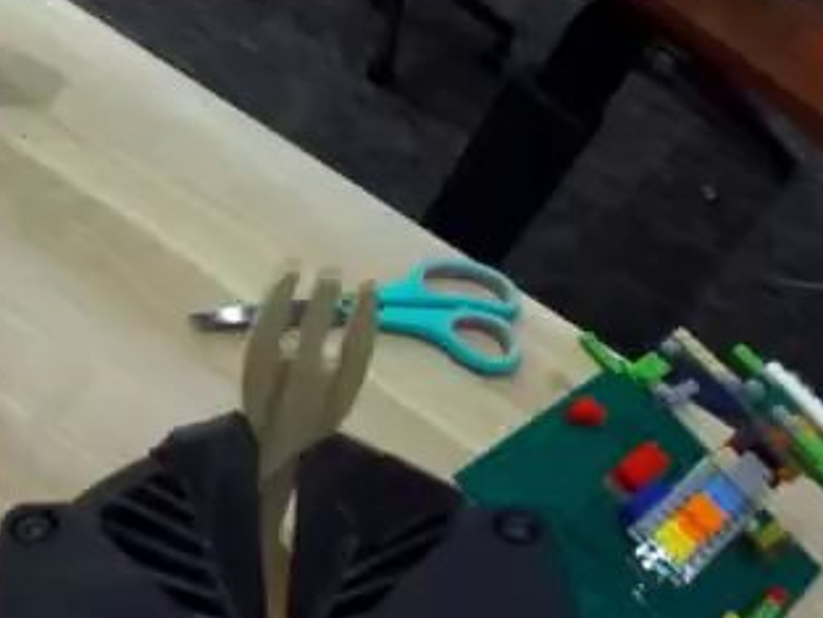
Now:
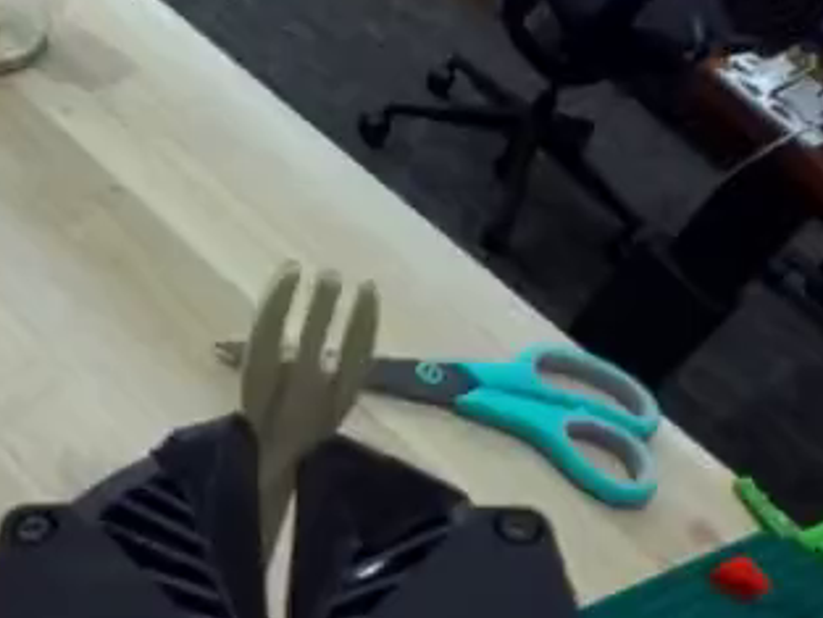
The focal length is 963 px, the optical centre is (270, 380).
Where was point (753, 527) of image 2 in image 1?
[595, 369]
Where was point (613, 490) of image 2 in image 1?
[491, 365]
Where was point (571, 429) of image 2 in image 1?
[456, 324]
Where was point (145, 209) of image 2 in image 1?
[108, 212]
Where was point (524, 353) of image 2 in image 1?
[414, 271]
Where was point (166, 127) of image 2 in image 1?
[105, 131]
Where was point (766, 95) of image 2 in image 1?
out of view
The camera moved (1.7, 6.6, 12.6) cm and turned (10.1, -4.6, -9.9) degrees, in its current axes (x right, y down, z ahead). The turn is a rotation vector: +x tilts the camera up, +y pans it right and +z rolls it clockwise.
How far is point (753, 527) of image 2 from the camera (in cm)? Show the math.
Same point in image 1: (595, 369)
Lens distortion: small
Without the rotation = (595, 369) rotated by (-10.1, 4.6, 9.9) degrees = (673, 608)
Disparity in y = 608 - 527 = 81 px
Pixels from centre = 608 - 380 = 228 px
Depth = (focal length * move down - pixels from centre * move ahead) / disparity = (963 * 6.6 - 228 * 12.6) / 81 = (6355.8 - 2872.8) / 81 = 3483 / 81 = 43.0 cm
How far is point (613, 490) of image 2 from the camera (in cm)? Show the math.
Same point in image 1: (491, 365)
Lens distortion: small
Without the rotation = (491, 365) rotated by (-10.1, 4.6, 9.9) degrees = (563, 584)
Disparity in y = 584 - 490 = 94 px
Pixels from centre = 584 - 380 = 204 px
Depth = (focal length * move down - pixels from centre * move ahead) / disparity = (963 * 6.6 - 204 * 12.6) / 94 = (6355.8 - 2570.4) / 94 = 3785.4 / 94 = 40.3 cm
